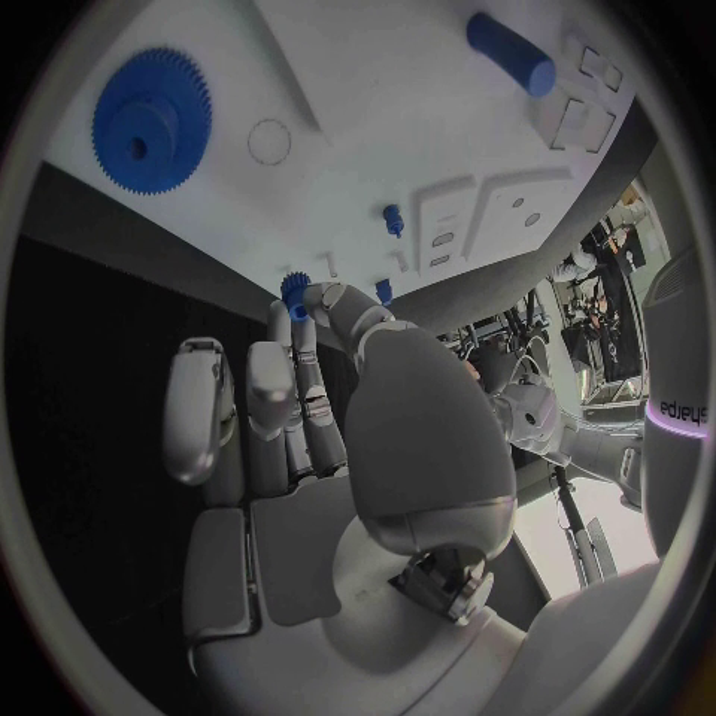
From the lens, pixel (x=278, y=199) is about 4.1 in away.
Looking through the camera, pixel (x=197, y=175) is about 2.7 in away.
For pixel (x=261, y=246) versus pixel (x=473, y=278), the deeper object is pixel (x=473, y=278).
Relative to the camera, pixel (x=415, y=224) sits at a depth of 6.1 in.
Measured from the camera, pixel (x=472, y=306) is 17.4 in away.
The segment joining pixel (x=278, y=199) and pixel (x=473, y=278) has a length of 12.7 in.
Pixel (x=206, y=212) sits 3.6 in from the camera.
Measured in 3D, the distance from pixel (x=197, y=175) to pixel (x=206, y=212) is 0.9 in.
